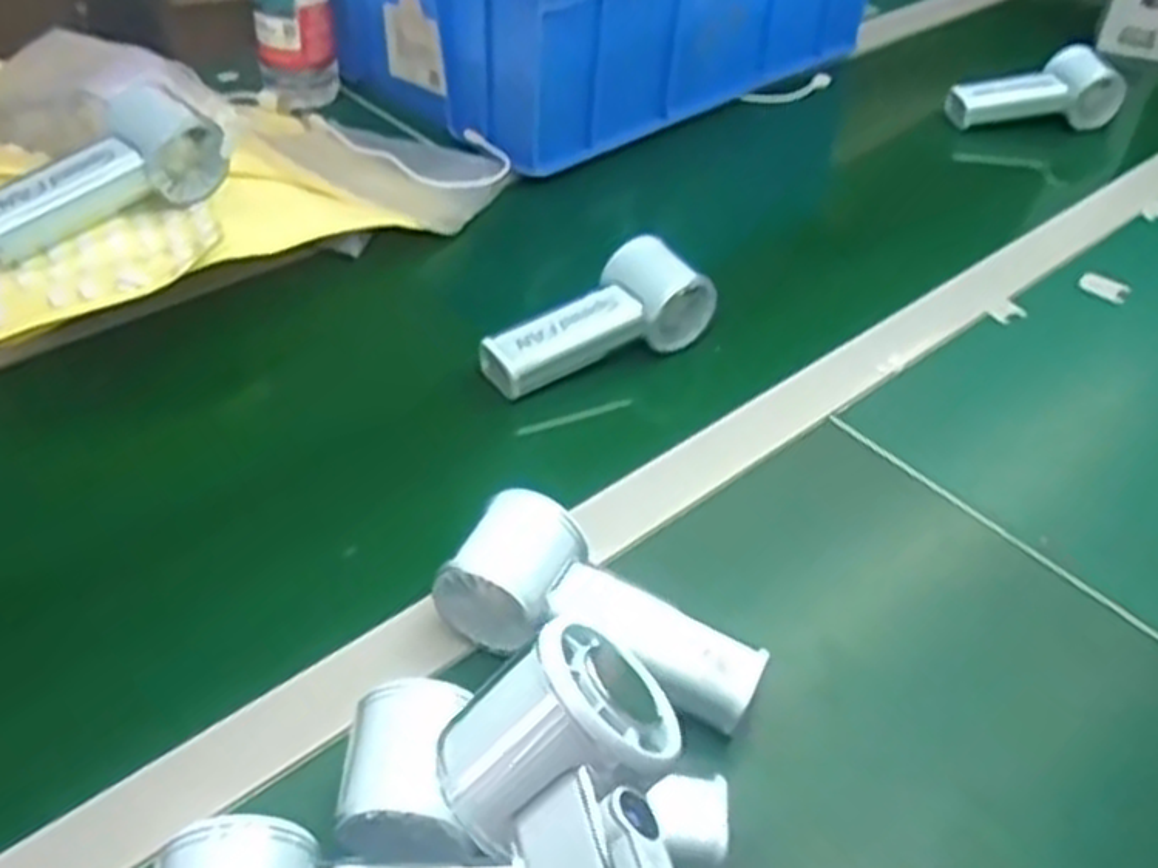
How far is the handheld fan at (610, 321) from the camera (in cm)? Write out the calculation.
Opposite edges: (502, 396), (692, 268)
Real size ~ 14.4 cm
Size in pixels = sqrt((692 - 502)**2 + (396 - 268)**2) = 229 px
Focal length ~ 1090 px
Depth = focal length * real size / size in pixels = 1090 * 14.4 / 229 = 68.5 cm
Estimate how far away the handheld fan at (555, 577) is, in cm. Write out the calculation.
Opposite edges: (464, 540), (733, 731)
Real size ~ 15.1 cm
Size in pixels = sqrt((733 - 464)**2 + (731 - 540)**2) = 330 px
Depth = focal length * real size / size in pixels = 1090 * 15.1 / 330 = 49.9 cm
